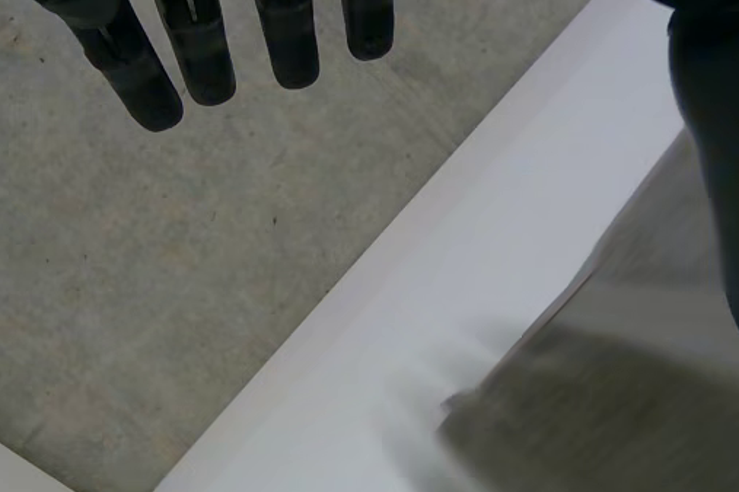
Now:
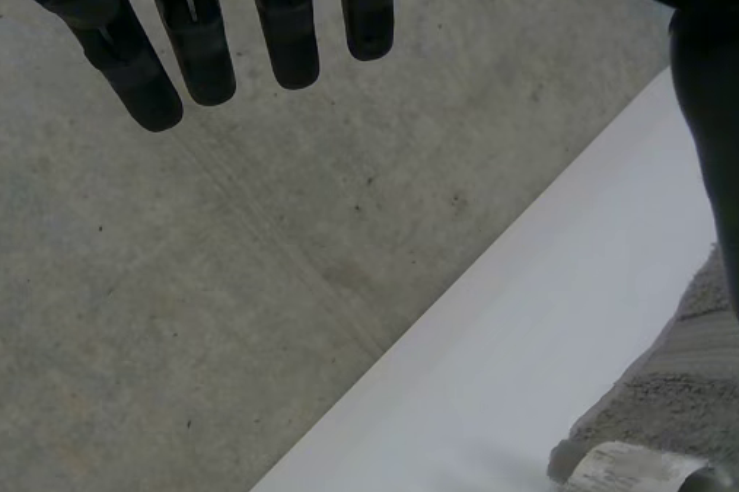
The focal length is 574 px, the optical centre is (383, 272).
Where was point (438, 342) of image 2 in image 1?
[519, 117]
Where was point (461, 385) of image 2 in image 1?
[555, 137]
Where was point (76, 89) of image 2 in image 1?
out of view
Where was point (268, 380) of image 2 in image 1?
[346, 177]
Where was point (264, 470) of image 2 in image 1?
[349, 263]
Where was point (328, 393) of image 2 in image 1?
[405, 188]
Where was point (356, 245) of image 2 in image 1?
[424, 33]
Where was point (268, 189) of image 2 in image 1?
out of view
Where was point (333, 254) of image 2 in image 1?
[400, 44]
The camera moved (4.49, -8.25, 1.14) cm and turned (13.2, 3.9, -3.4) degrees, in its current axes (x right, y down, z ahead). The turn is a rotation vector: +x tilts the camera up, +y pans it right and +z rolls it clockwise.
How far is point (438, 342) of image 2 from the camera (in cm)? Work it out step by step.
Same point in image 1: (519, 117)
Lens distortion: small
Corrected for the turn = (519, 117) rotated by (-13.2, -3.9, 3.4) degrees = (479, 261)
Parallax in y = 261 - 342 = -81 px
Pixels from centre = 261 - 272 = -11 px
Depth = (focal length * move down - pixels from centre * move ahead) / parallax = (574 * (-8.25) - (-11) * 1.14) / (-81) = (-4735.5 - (-12.54)) / (-81) = -4722.96 / (-81) = 58.3 cm
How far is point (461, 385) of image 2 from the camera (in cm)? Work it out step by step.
Same point in image 1: (555, 137)
Lens distortion: small
Corrected for the turn = (555, 137) rotated by (-13.2, -3.9, 3.4) degrees = (513, 282)
Parallax in y = 282 - 385 = -103 px
Pixels from centre = 282 - 272 = 10 px
Depth = (focal length * move down - pixels from centre * move ahead) / parallax = (574 * (-8.25) - 10 * 1.14) / (-103) = (-4735.5 - 11.4) / (-103) = -4746.9 / (-103) = 46.1 cm
